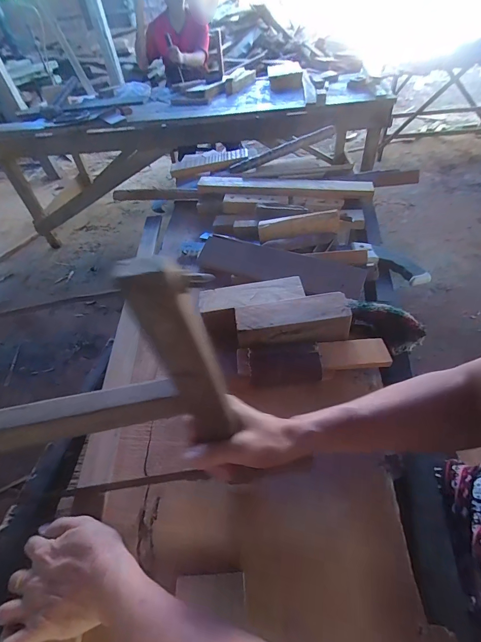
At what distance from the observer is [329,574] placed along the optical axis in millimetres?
311

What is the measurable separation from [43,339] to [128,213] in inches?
48.48

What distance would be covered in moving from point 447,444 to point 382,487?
0.088 metres

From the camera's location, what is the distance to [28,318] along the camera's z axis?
161.6cm

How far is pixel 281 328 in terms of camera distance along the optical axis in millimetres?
456

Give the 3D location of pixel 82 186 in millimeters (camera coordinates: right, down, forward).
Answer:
(-1252, -1063, 2474)

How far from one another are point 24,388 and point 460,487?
60.28 inches

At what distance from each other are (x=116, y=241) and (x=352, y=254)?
6.306 feet

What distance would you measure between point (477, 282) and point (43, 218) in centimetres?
253.8

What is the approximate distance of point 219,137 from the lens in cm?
164.6

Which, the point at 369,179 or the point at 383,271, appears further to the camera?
the point at 369,179

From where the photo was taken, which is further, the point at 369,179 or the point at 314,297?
the point at 369,179

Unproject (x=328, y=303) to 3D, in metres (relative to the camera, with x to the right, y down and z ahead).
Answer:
(0.130, -0.026, 0.465)

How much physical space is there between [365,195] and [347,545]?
0.714 metres

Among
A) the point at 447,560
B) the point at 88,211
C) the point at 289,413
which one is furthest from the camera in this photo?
the point at 88,211

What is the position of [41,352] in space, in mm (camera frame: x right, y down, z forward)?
(-931, 149, 1464)

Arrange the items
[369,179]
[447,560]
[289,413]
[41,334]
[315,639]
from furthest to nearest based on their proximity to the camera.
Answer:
[41,334] > [369,179] > [289,413] > [447,560] > [315,639]

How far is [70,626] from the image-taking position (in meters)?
0.287

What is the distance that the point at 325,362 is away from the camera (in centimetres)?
43.9

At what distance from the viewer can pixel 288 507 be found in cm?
35.1

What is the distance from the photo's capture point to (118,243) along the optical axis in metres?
2.099

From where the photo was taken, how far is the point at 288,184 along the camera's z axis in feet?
2.592

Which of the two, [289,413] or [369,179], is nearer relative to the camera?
[289,413]
